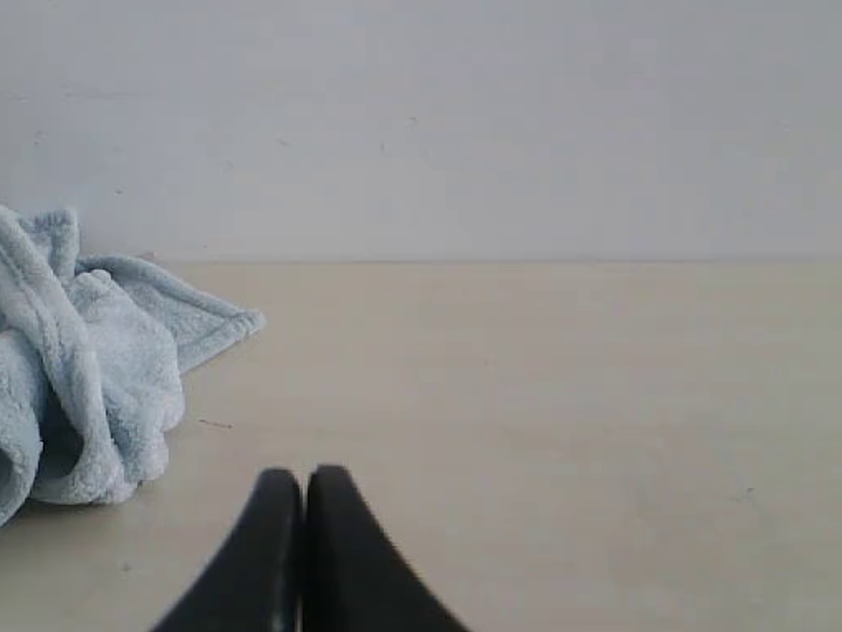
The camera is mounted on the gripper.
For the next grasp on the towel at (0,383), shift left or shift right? left
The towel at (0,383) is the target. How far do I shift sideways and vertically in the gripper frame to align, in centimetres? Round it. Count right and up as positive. [-14, -9]
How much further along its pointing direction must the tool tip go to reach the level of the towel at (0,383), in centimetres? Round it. 25
